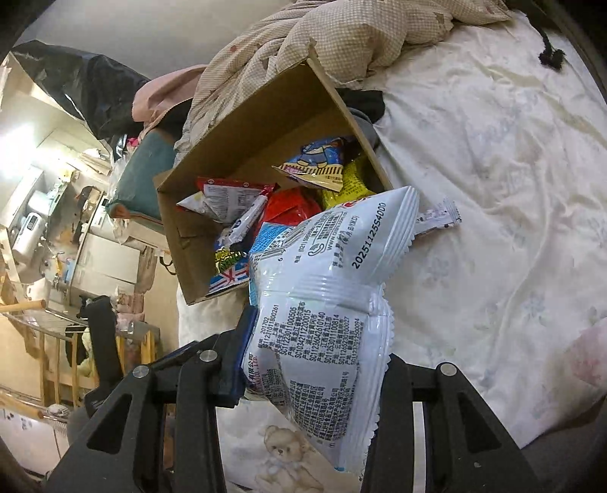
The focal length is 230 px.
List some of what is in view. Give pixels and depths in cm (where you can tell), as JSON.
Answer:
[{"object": "thin white sachet", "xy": [440, 218], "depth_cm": 18.8}, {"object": "box", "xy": [182, 243], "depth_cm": 31.5}, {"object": "beige blanket", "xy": [342, 38]}]

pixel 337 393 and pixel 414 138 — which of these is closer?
pixel 337 393

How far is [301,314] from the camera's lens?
80 mm

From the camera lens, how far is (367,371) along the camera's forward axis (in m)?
0.069

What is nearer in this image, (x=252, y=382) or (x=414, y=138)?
(x=252, y=382)

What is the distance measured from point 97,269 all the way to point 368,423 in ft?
9.222

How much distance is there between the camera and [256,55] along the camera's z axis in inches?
16.17

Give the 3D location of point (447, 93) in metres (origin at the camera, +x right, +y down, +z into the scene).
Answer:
(0.212, -0.219, 0.215)

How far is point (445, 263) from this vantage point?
187 millimetres

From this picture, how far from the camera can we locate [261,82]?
42.2 centimetres

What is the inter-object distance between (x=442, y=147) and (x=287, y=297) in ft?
0.837

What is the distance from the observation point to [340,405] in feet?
0.222

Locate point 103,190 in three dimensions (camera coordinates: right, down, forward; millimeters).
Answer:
(-2479, -807, 2212)

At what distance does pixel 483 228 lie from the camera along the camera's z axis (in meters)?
0.168

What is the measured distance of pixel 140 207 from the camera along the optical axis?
553mm

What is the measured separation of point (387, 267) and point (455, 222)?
0.147 meters

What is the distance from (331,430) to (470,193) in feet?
0.788

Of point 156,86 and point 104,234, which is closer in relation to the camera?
point 156,86
